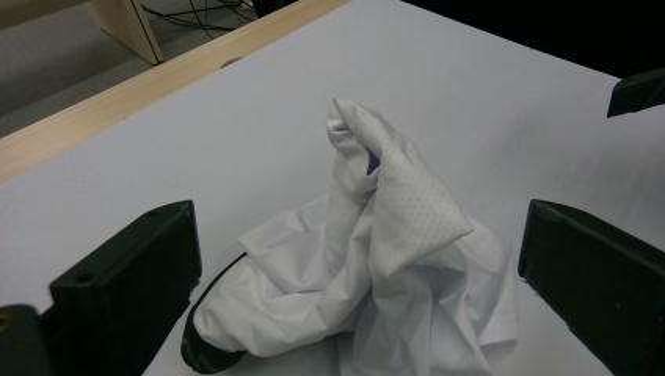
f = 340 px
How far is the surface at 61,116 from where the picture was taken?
approximately 38.2 centimetres

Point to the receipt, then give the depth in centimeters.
receipt not visible

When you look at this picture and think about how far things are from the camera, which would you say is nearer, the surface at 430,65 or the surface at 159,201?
the surface at 159,201

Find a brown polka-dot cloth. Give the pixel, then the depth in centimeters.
no brown polka-dot cloth in this image

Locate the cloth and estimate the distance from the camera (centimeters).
377,259, 13.1 centimetres

